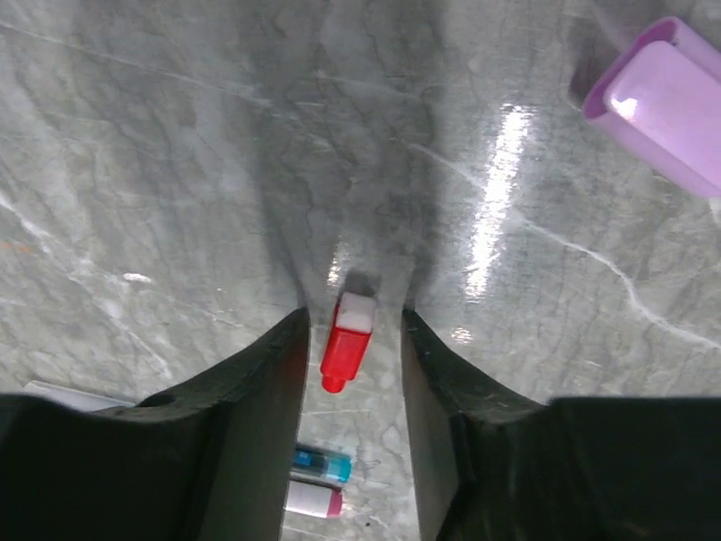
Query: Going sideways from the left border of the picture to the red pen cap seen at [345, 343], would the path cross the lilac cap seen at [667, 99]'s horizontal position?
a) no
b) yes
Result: a
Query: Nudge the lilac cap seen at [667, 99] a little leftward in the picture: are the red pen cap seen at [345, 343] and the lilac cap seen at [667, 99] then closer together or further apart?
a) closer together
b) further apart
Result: a
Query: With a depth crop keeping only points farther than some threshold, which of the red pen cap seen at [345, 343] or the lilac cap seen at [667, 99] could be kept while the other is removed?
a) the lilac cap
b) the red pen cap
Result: b
